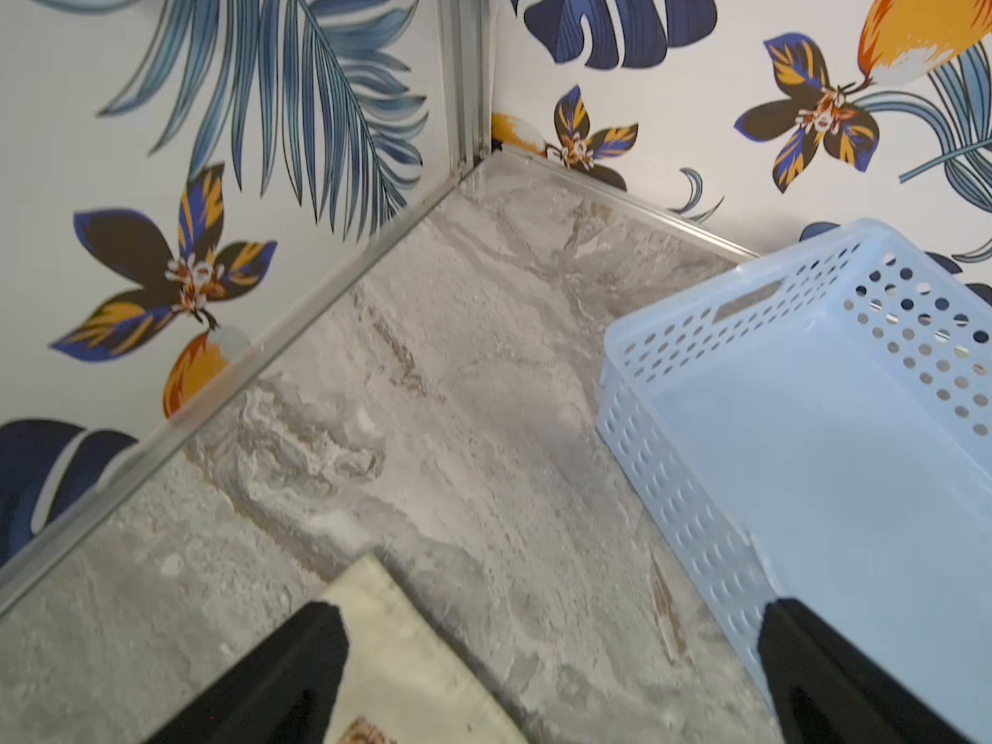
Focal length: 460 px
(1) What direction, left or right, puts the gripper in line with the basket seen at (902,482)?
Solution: Right
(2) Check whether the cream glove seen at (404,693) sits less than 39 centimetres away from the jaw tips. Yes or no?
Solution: Yes
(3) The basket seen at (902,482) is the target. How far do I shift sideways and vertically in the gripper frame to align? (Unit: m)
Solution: 0.24 metres to the right, then 0.12 metres down
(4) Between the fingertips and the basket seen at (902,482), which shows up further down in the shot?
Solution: The fingertips
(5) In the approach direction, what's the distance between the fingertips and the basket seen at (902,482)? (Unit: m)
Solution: About 0.19 metres
